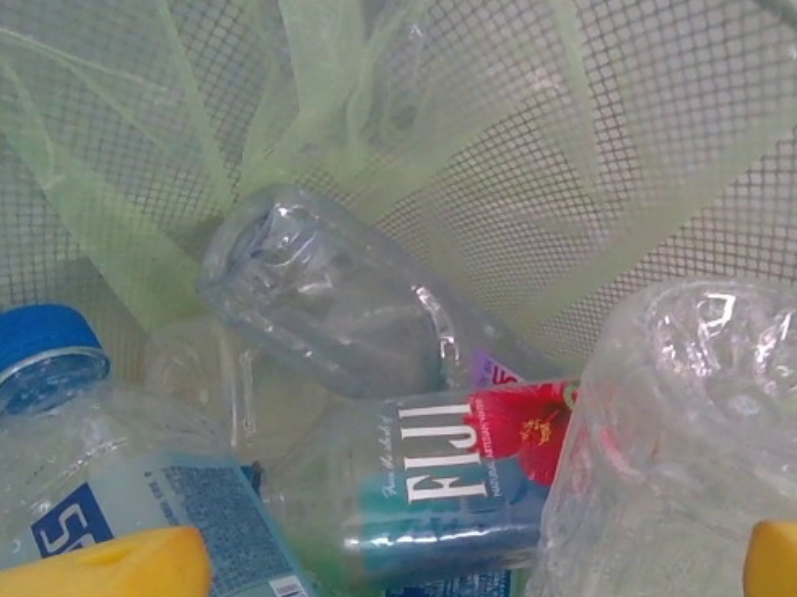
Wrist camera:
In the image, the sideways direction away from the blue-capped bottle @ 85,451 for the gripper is right.
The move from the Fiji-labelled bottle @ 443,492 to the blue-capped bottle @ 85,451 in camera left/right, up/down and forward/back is 0.081 meters left, 0.022 meters up and 0.050 meters back.
